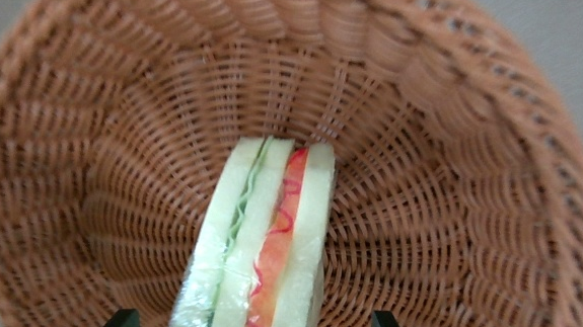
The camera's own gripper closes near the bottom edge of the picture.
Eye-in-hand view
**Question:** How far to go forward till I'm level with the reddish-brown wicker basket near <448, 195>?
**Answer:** about 3.2 centimeters

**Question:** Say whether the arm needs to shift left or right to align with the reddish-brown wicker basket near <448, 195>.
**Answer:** right

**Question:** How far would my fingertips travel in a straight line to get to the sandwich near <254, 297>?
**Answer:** about 2.0 centimeters

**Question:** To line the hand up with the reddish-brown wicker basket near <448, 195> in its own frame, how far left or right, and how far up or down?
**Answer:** right by 9.0 centimeters and up by 4.5 centimeters

